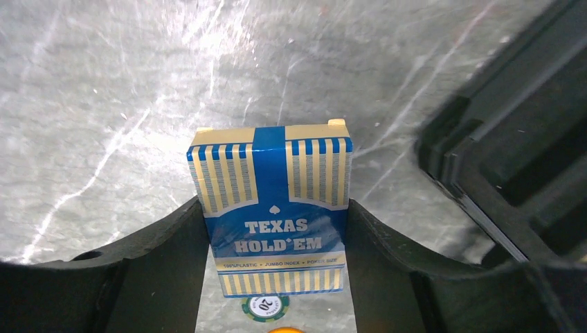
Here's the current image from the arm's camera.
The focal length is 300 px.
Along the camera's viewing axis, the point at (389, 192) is 22.4 cm out.
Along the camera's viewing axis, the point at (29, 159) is 20.3 cm out.
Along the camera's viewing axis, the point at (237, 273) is 14.9 cm out.
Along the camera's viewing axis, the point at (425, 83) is 19.8 cm out.
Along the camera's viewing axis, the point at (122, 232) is 22.5 cm out.
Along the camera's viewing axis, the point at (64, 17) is 17.4 cm out.
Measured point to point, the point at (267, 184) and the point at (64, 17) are 16.5 cm apart.
